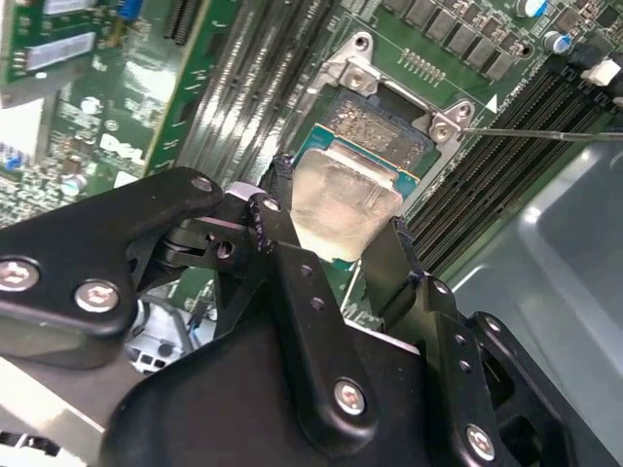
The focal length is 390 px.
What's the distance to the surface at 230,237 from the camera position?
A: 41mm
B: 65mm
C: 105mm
C
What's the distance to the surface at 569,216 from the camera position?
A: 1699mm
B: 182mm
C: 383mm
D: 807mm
B
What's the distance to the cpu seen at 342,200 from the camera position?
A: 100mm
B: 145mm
B
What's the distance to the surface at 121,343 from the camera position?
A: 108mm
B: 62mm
B
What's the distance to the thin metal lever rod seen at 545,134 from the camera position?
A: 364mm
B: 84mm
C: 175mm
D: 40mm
C
